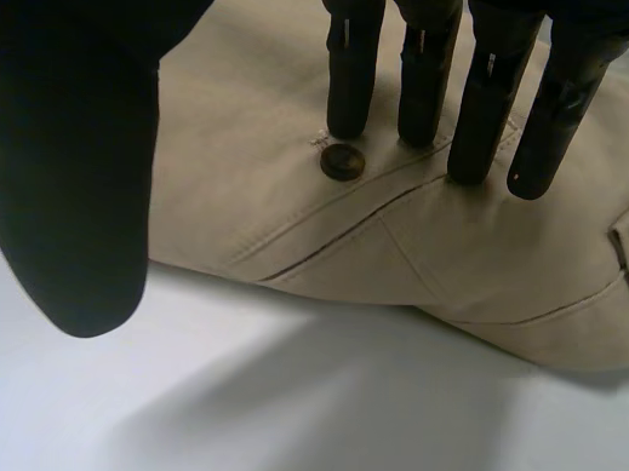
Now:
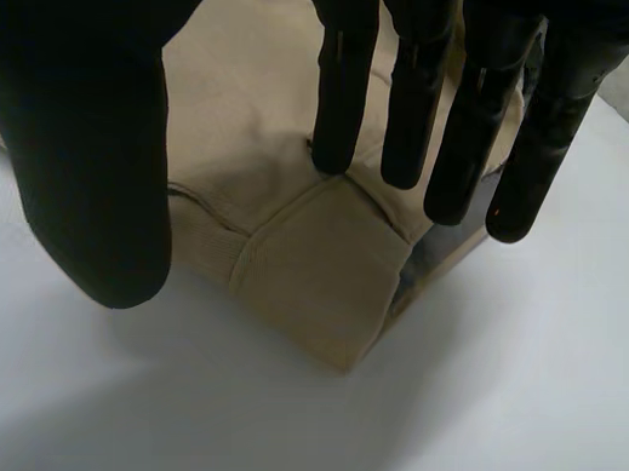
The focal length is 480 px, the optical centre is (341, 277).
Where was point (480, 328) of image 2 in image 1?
out of view
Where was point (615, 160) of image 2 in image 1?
out of view
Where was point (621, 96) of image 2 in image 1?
out of view
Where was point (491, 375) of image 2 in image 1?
out of view
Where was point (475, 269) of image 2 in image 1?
out of view
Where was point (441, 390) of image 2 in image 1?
out of view
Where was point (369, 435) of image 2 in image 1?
out of view
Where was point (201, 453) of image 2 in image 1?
out of view
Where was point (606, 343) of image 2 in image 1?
out of view
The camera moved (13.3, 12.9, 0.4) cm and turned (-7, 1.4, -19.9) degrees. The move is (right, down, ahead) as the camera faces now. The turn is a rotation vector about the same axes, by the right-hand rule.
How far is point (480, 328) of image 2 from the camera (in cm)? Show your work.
Match in image 1: out of view, so can't triangulate
Depth ≈ 30.2 cm
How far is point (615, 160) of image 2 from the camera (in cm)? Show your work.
Match in image 1: out of view, so can't triangulate
Depth ≈ 47.4 cm
